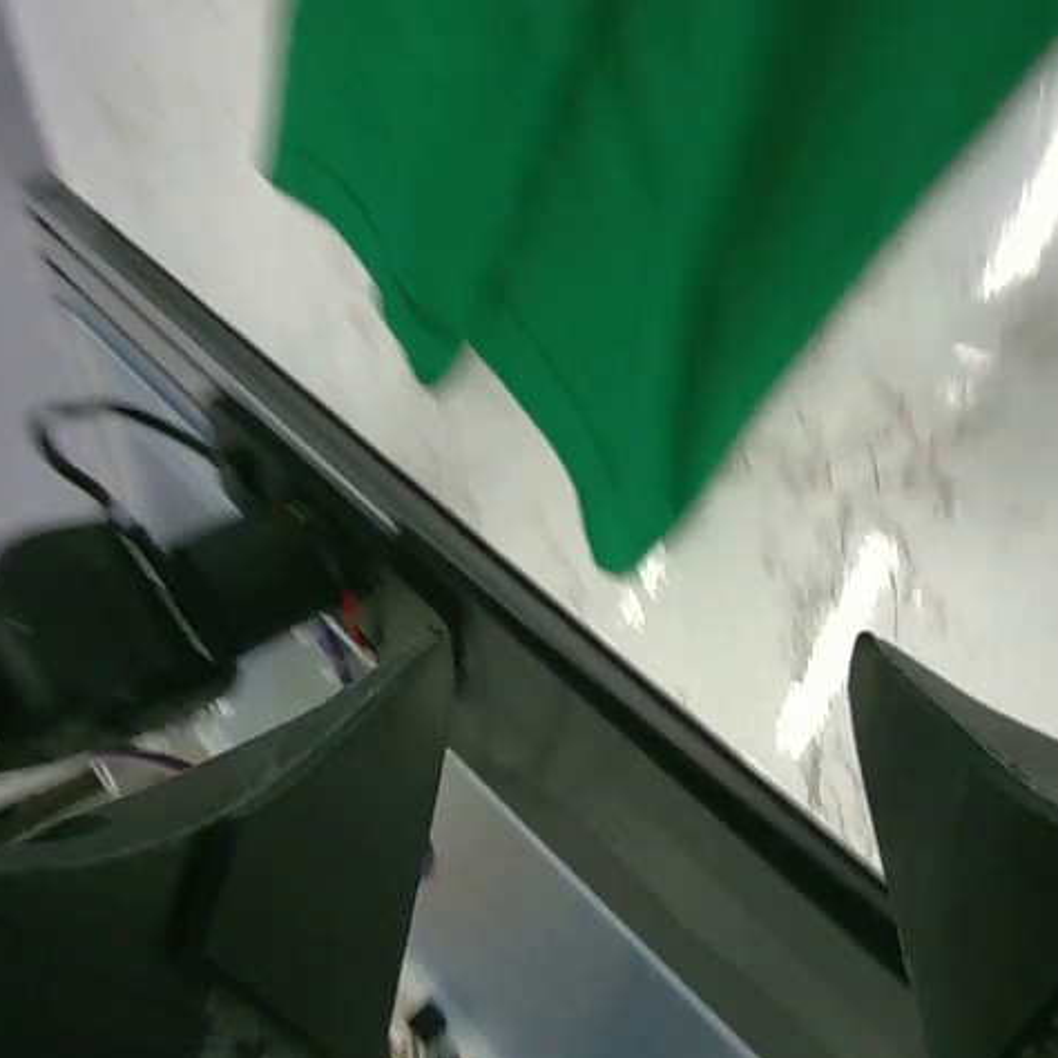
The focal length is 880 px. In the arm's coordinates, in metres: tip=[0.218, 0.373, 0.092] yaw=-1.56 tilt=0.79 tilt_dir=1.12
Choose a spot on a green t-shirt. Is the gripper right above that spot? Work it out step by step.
Green t-shirt: at (628, 195)
Where the gripper would land: (898, 483)
Gap right in the image ≈ -0.079 m
Gap up in the image ≈ 0.056 m
Image right, in the arm's axes = (cos(yaw), sin(yaw)) = (cos(-1.56), sin(-1.56)) = (0.011, -1.000)
Image up, in the arm's axes = (-sin(yaw), cos(yaw)) = (1.000, 0.011)
Move = gap right · image right + gap up · image up = -0.079 · (0.011, -1.000) + 0.056 · (1.000, 0.011) = (0.055, 0.080) m
Target = tip + move = (0.218, 0.373) + (0.055, 0.080) = (0.273, 0.453) m
Distance to move = √(0.055² + 0.080²) = 0.097 m
Lined up (within 0.02 m)? 0.097 ≥ 0.02, so no
